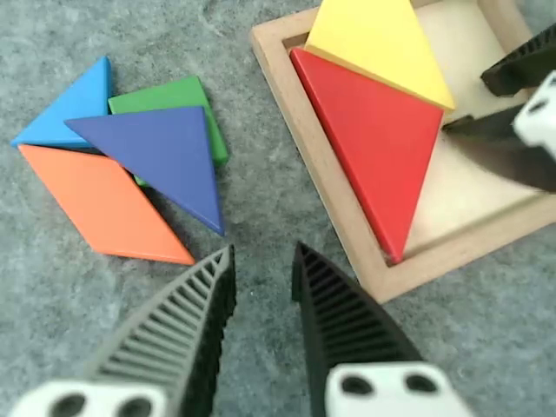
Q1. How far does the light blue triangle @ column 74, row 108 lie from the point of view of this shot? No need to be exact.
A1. 5 in.

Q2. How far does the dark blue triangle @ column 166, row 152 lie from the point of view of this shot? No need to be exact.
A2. 5 in.

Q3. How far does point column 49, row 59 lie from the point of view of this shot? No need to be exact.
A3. 6 in.

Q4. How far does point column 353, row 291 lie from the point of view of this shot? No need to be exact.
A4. 4 in.

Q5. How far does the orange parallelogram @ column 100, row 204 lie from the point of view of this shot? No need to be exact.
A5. 5 in.

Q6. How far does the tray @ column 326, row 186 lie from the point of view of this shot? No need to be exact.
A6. 6 in.

